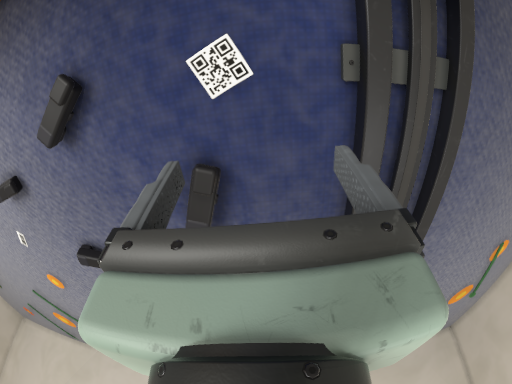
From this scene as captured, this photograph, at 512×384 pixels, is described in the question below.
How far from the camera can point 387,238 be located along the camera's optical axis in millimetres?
65

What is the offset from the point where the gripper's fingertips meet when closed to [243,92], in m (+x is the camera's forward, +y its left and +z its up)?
(0.171, 0.020, 0.133)

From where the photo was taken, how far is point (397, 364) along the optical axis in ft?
3.768

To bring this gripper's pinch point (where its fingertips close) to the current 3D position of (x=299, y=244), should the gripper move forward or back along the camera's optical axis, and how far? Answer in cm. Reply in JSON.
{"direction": "back", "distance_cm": 9.4}

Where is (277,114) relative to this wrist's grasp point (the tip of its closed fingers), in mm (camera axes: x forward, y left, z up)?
(192, -33, 104)

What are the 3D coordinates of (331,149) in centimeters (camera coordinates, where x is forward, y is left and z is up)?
(38.8, -13.3, 7.5)

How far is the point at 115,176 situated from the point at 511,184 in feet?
3.699

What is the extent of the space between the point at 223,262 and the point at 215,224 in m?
0.432

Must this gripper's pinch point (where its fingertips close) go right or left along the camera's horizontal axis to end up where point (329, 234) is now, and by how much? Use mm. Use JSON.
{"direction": "right", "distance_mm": 23}

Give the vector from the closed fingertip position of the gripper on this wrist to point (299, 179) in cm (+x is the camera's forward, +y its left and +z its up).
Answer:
(26.1, -8.0, 0.3)

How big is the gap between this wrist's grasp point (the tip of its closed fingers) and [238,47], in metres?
0.233

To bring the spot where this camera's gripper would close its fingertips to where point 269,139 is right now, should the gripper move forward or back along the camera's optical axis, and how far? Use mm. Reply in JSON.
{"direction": "forward", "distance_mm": 216}

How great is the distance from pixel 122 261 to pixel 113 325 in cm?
2.5

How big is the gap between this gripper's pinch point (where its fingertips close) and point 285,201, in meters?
0.299

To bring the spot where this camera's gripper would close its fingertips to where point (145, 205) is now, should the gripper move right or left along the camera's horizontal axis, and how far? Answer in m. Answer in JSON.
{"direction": "left", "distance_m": 0.061}

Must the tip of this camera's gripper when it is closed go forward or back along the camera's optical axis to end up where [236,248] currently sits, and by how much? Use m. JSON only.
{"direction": "back", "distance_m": 0.092}

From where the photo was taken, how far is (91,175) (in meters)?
0.414

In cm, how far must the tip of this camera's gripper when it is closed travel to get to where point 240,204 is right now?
29.9

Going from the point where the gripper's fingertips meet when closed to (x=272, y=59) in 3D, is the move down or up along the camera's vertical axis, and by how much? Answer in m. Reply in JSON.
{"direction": "up", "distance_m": 0.176}

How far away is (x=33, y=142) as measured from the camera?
14.07 inches
